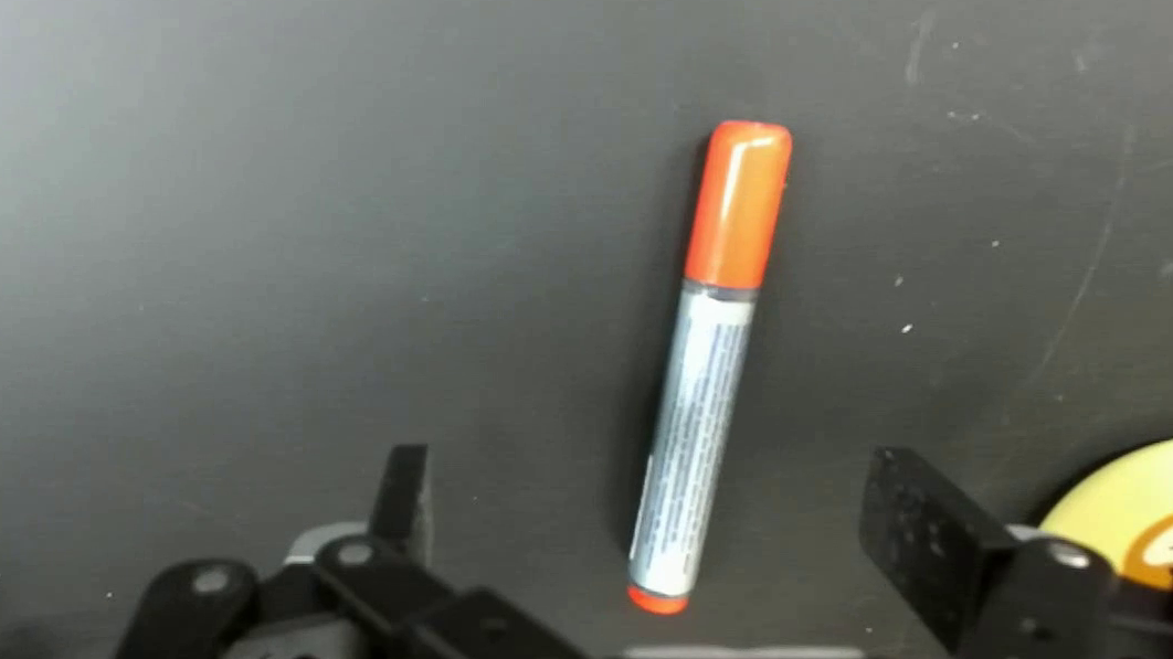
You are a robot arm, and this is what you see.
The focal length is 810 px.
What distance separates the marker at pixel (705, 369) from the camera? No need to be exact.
I'd estimate 196 millimetres.
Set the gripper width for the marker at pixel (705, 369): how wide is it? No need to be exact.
Around 18 millimetres, I'd say.
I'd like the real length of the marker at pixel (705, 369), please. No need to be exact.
130 millimetres.
